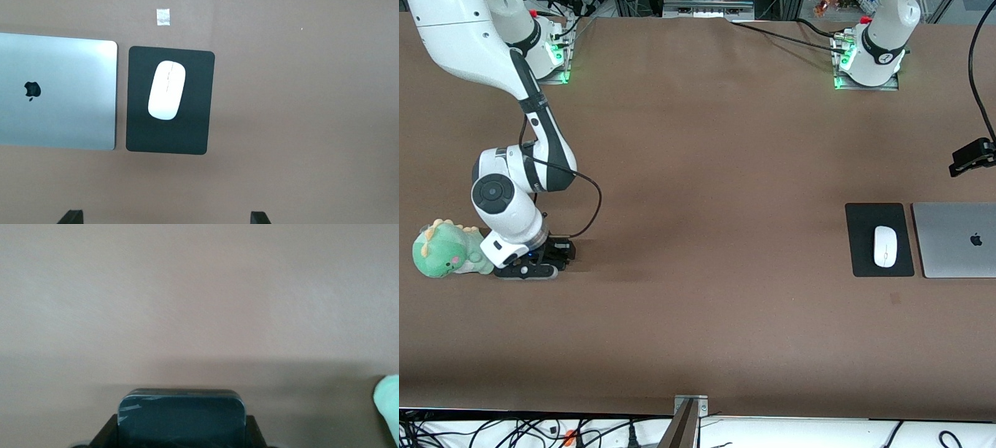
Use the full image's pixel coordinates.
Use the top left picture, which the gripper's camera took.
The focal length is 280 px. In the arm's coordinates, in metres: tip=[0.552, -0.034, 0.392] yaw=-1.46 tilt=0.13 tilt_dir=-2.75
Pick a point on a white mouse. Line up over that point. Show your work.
White mouse: at (167, 90)
Where the gripper would land: (172, 101)
Gap right in the picture ≈ -0.009 m
Gap up in the picture ≈ 0.020 m
Picture right, in the arm's axes = (cos(yaw), sin(yaw)) = (cos(-1.46), sin(-1.46)) = (0.111, -0.994)
Picture up, in the arm's axes = (-sin(yaw), cos(yaw)) = (0.994, 0.111)
Move = gap right * picture right + gap up * picture up = -0.009 * (0.111, -0.994) + 0.020 * (0.994, 0.111) = (0.019, 0.011) m
Target = tip + move = (0.552, -0.034) + (0.019, 0.011) = (0.571, -0.023) m
Length of the move = sqrt(0.019^2 + 0.011^2) = 0.022 m
Lined up to begin with (within 0.02 m)? 0.022 >= 0.02, so no
